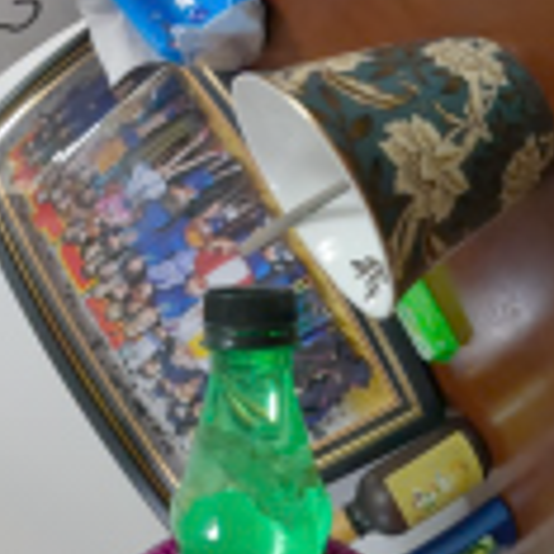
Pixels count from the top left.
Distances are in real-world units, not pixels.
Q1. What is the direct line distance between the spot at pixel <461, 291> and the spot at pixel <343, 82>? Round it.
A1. 20 centimetres

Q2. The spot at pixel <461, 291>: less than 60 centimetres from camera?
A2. Yes

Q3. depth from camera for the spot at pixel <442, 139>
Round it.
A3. 10 centimetres

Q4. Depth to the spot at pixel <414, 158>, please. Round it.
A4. 10 centimetres

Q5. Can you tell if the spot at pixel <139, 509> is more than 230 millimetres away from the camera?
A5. Yes

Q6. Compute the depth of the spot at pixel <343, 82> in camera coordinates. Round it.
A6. 10 centimetres

